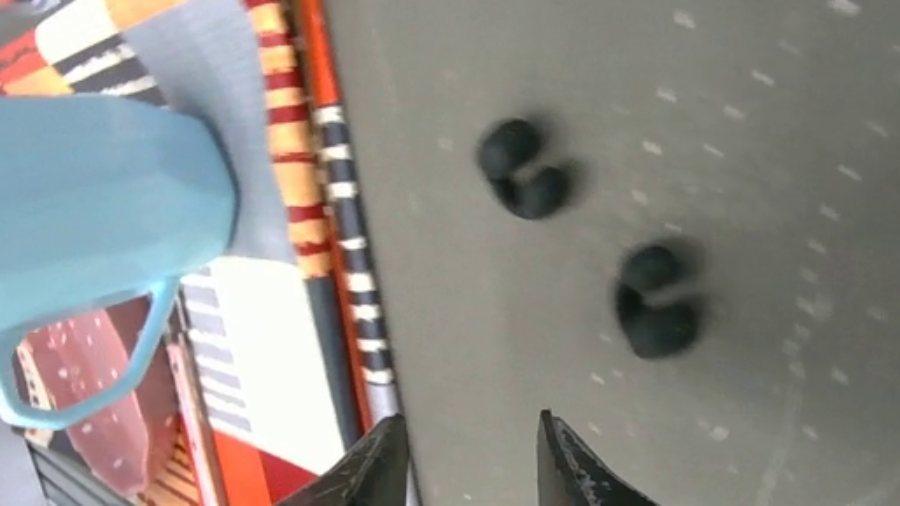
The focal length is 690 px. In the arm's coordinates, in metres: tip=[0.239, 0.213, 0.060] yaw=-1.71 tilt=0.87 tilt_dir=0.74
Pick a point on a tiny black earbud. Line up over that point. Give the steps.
Tiny black earbud: at (662, 331)
Going straight down, the gripper lands at: (603, 365)
Gap right in the picture ≈ 0.022 m
Gap up in the picture ≈ 0.018 m
Picture right, in the arm's axes = (cos(yaw), sin(yaw)) = (cos(-1.71), sin(-1.71)) = (-0.139, -0.990)
Picture up, in the arm's axes = (-sin(yaw), cos(yaw)) = (0.990, -0.139)
Move = gap right × picture right + gap up × picture up = 0.022 × (-0.139, -0.990) + 0.018 × (0.990, -0.139) = (0.015, -0.024) m
New position = tip + move = (0.239, 0.213) + (0.015, -0.024) = (0.254, 0.189) m
Length of the move = √(0.015² + (-0.024)²) = 0.028 m
Already lined up (within 0.02 m)? 0.028 ≥ 0.02, so no
